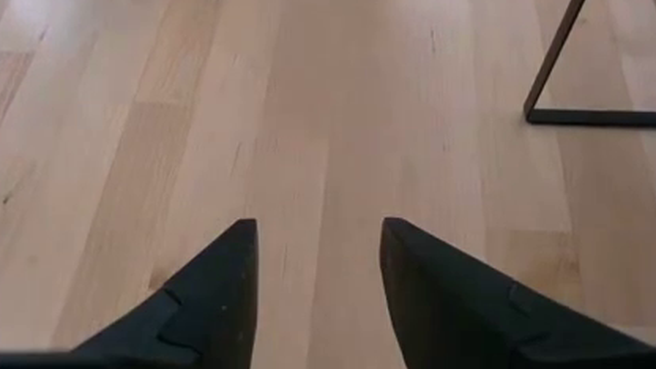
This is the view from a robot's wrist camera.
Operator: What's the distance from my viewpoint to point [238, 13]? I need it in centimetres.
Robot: 39.0 centimetres.
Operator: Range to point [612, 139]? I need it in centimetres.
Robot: 33.2 centimetres.
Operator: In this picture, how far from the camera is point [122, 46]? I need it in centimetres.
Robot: 37.7 centimetres.
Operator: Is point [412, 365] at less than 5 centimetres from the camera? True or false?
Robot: False.
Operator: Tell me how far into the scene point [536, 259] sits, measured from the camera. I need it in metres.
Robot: 0.298 metres.
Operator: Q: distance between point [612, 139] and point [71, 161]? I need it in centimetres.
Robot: 35.2 centimetres.
